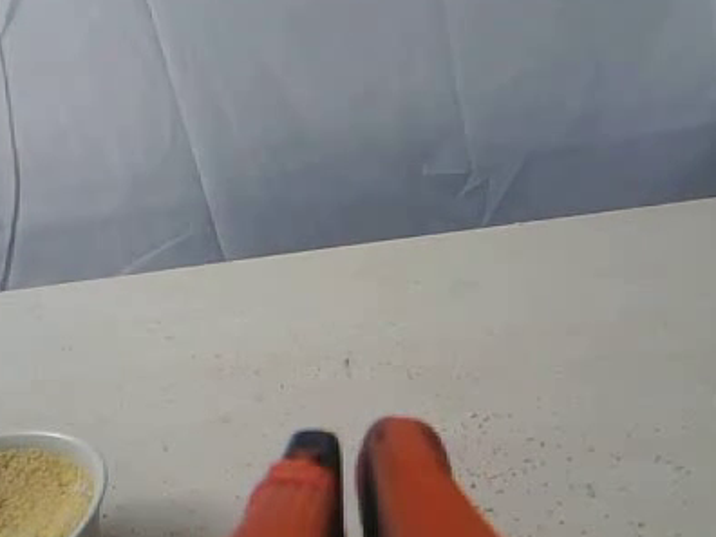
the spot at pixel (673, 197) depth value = 780 millimeters
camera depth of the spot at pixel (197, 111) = 797 millimeters
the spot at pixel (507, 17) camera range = 727 millimeters
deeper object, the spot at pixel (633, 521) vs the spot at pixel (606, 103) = the spot at pixel (606, 103)
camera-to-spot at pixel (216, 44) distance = 768 millimeters
